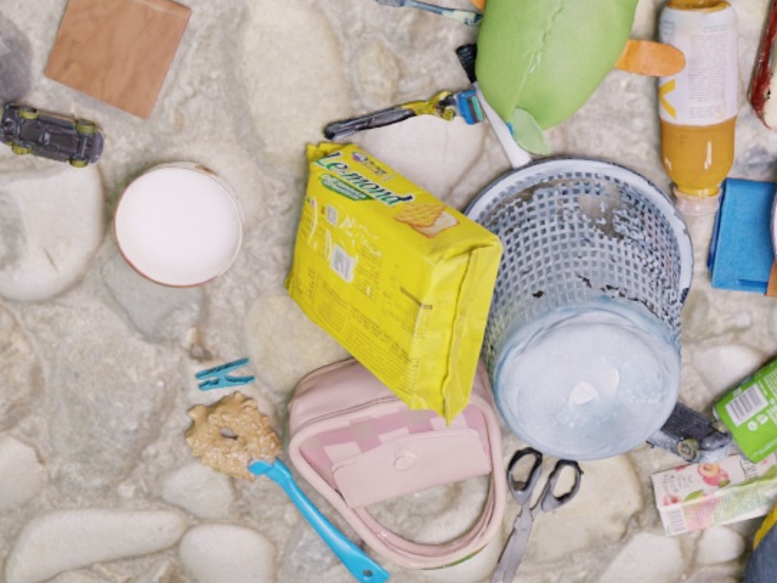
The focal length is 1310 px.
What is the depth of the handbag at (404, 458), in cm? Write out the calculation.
Edge pixels: (290, 460), (504, 462)
True size ≈ 20.4 cm
Apparent size = √((504 − 290)² + (462 − 460)²) = 214 px
Distance from the camera = focal length × true size / apparent size = 1310 × 20.4 / 214 = 124.9 cm
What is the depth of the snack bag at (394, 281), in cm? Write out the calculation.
Edge pixels: (308, 147), (452, 420)
True size ≈ 26.0 cm
Apparent size = √((452 − 308)² + (420 − 147)²) = 309 px
Distance from the camera = focal length × true size / apparent size = 1310 × 26.0 / 309 = 110.2 cm
